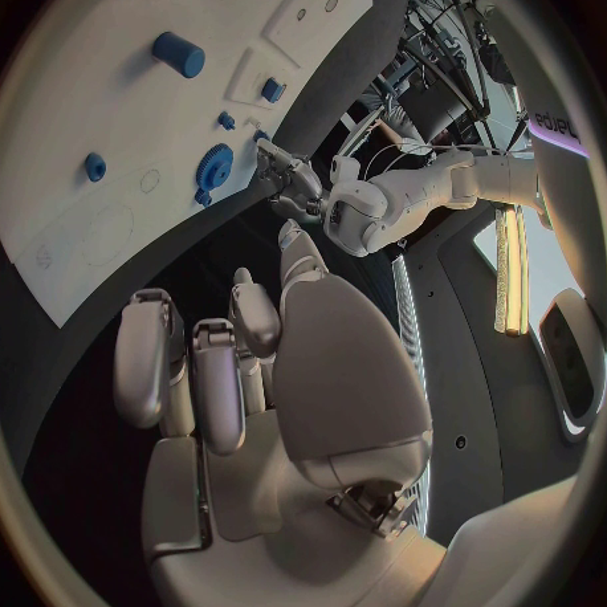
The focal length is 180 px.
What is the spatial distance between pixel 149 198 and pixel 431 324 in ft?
7.073

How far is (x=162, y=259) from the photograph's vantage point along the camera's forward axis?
25.6 centimetres

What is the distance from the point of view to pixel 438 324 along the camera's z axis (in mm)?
1559

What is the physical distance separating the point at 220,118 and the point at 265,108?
0.286 feet

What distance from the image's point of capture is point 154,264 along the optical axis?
24.0 cm

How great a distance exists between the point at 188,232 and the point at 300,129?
328 millimetres

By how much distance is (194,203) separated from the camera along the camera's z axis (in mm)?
230

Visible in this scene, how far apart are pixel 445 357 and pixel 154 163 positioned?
6.357 ft

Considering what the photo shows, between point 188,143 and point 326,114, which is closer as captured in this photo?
point 188,143

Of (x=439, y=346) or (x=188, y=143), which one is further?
(x=439, y=346)

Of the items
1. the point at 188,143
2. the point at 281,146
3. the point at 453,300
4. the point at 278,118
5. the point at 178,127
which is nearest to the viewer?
the point at 178,127

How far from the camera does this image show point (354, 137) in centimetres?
124.8

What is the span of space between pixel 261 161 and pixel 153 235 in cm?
20.9

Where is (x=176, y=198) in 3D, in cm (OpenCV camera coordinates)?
(-16.6, -11.3, 18.4)

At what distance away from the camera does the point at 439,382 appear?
4.073ft

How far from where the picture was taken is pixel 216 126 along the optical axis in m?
0.156

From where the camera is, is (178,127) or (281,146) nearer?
(178,127)

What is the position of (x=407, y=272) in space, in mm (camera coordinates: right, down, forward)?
(1560, -370, 2416)

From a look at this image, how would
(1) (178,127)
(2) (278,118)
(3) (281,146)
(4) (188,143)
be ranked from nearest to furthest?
(1) (178,127) < (4) (188,143) < (2) (278,118) < (3) (281,146)

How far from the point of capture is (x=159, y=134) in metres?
0.097

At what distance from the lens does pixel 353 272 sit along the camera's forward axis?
65.09 inches

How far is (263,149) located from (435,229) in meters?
3.182

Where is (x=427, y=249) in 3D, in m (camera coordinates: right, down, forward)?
(1.883, -0.645, 2.305)
